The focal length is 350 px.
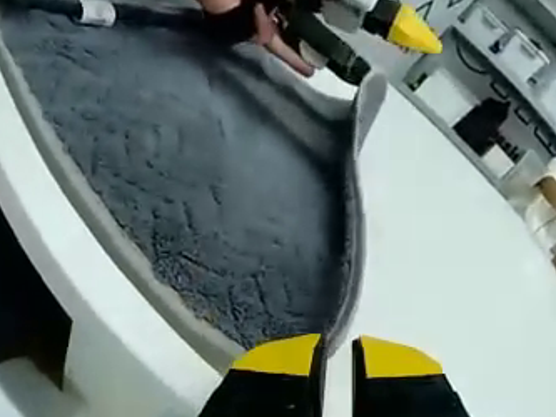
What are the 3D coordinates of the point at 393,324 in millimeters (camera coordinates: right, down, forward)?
(63, 67, 185)

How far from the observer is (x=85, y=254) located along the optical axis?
0.114 metres

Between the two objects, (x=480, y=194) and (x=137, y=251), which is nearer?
(x=137, y=251)

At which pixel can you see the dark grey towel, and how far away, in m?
(192,162), 0.178 m

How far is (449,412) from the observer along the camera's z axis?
0.064 m

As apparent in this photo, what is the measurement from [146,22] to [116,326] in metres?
0.244

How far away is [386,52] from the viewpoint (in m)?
2.509

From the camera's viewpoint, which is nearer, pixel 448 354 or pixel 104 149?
pixel 104 149

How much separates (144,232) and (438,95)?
97.25 inches

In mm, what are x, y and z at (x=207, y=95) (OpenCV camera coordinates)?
(-51, -77, 235)

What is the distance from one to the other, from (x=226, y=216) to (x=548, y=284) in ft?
2.401

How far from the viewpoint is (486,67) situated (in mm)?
2233

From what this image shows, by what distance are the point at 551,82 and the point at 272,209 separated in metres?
2.321

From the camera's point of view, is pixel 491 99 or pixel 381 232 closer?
pixel 381 232

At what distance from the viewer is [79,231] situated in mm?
118

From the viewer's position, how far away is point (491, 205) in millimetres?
719

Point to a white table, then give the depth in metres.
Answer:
(42, 261), 0.104 metres

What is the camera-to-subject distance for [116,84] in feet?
0.583

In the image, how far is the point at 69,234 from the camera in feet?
0.375
